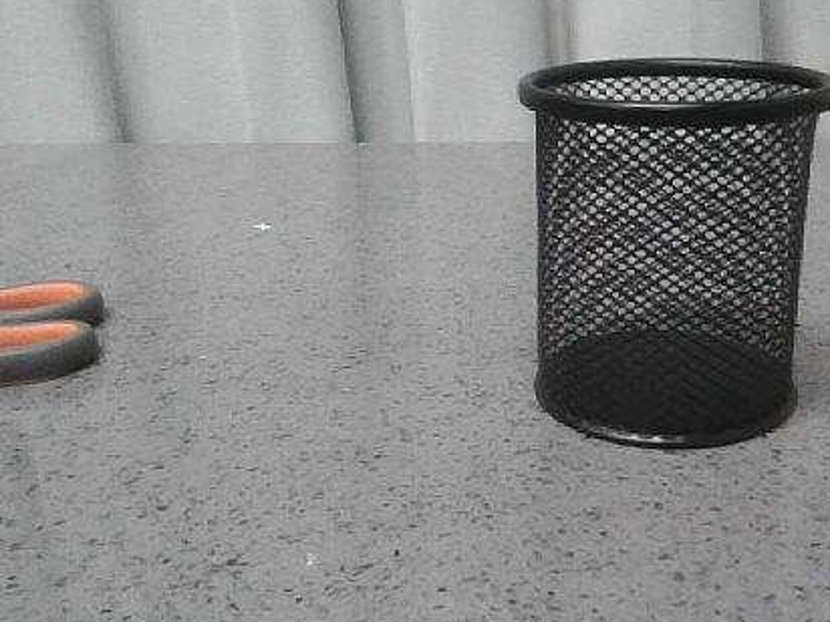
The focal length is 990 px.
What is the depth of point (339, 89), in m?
0.663
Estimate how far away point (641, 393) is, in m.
0.276
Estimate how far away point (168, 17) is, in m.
0.685
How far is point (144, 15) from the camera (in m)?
0.686
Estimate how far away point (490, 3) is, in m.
0.639
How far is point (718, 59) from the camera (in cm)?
64.4
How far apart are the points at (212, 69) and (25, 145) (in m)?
0.135
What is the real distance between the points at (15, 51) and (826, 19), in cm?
54.3
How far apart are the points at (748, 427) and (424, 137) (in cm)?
46.1
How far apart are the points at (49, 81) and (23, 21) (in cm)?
3.9
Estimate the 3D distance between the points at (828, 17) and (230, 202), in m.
0.446
